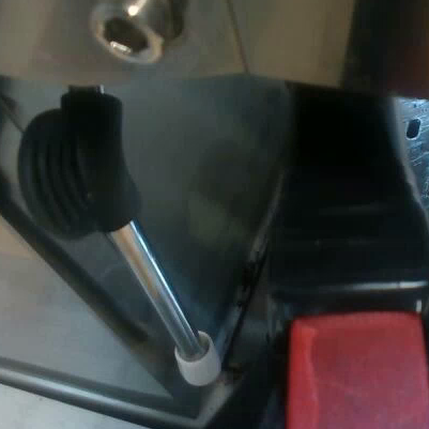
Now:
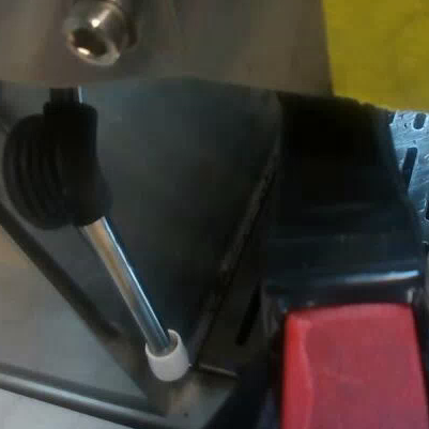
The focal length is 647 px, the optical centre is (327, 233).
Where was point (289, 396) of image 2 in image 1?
moved
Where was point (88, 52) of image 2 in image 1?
[125, 48]
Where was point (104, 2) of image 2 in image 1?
out of view
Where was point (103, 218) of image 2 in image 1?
[131, 222]
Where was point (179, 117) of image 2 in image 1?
[204, 99]
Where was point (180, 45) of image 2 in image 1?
[237, 36]
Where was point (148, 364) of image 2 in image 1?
[177, 368]
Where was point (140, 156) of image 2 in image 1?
[165, 145]
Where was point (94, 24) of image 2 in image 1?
[132, 11]
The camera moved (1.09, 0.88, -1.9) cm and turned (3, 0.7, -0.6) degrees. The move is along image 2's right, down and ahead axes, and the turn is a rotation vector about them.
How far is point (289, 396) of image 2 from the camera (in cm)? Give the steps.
Same point in image 1: it moved, so can't triangulate
Depth ≈ 9.7 cm
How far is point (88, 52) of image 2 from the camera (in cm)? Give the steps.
Same point in image 1: (125, 48)
Lens distortion: small
With the camera's turn undone = (125, 48) rotated by (-3, -0.7, 0.6) degrees = (121, 81)
Disparity in x = 121 - 88 = 33 px
Pixels from centre = 121 - 327 = -206 px
Depth = (focal length * move right - pixels from centre * move ahead) / disparity = (647 * 1.09 - (-206) * (-1.9)) / 33 = (705.23 - 391.4) / 33 = 313.83 / 33 = 9.5 cm
